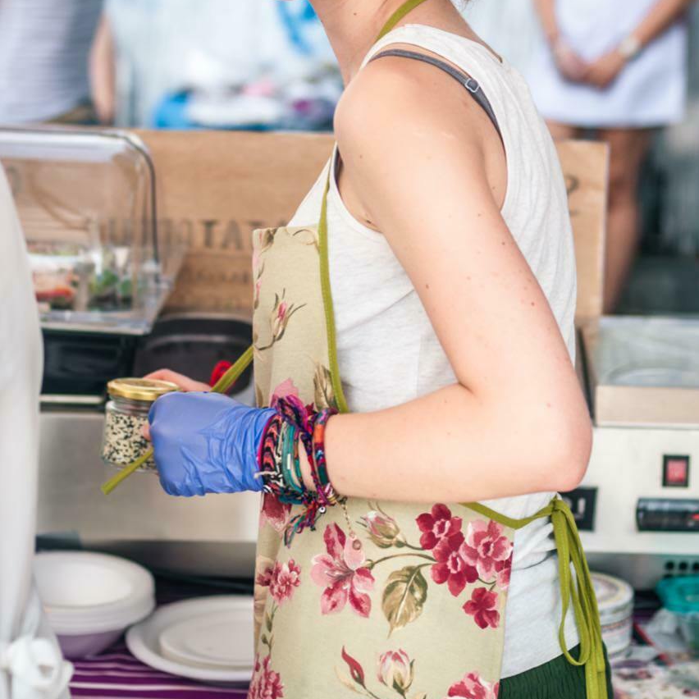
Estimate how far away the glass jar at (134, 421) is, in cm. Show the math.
Endpoints: (123, 378), (123, 468)
Real size ≈ 9.4 cm
Apparent size = 468 - 378 = 90 px
Focal length ≈ 1480 px
Distance = focal length * real size / apparent size = 1480 * 9.4 / 90 = 154.6 cm
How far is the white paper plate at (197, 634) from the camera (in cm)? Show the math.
Endpoints: (125, 640), (254, 640)
Real size ≈ 16.9 cm
Apparent size = 254 - 125 = 129 px
Distance = focal length * real size / apparent size = 1480 * 16.9 / 129 = 193.9 cm
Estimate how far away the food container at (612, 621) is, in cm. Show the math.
Endpoints: (600, 572), (616, 660)
Real size ≈ 11.7 cm
Apparent size = sqrt((616 - 600)^2 + (660 - 572)^2) = 89 px
Distance = focal length * real size / apparent size = 1480 * 11.7 / 89 = 194.6 cm
